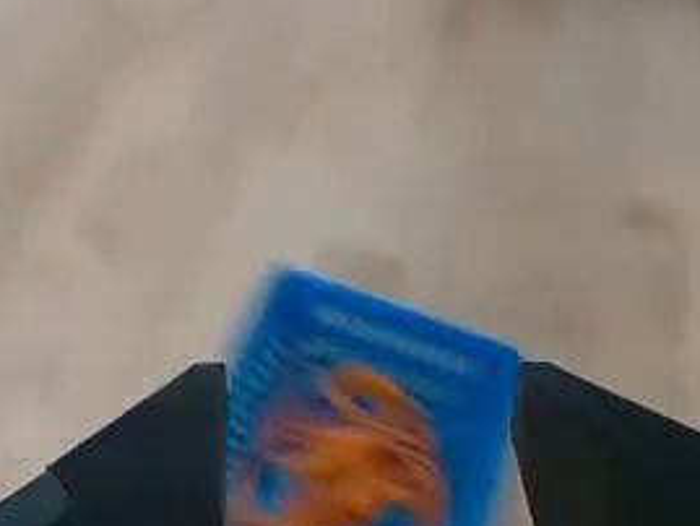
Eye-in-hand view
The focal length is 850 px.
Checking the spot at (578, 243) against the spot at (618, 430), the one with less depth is the spot at (618, 430).
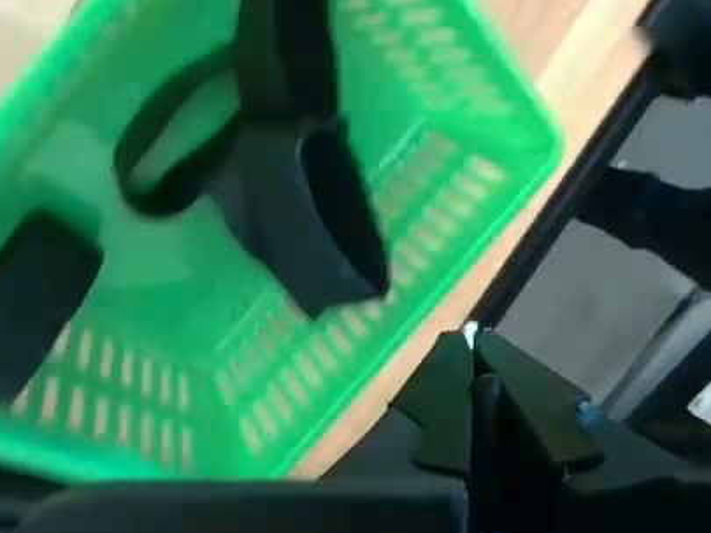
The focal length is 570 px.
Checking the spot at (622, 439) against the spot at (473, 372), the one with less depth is the spot at (622, 439).
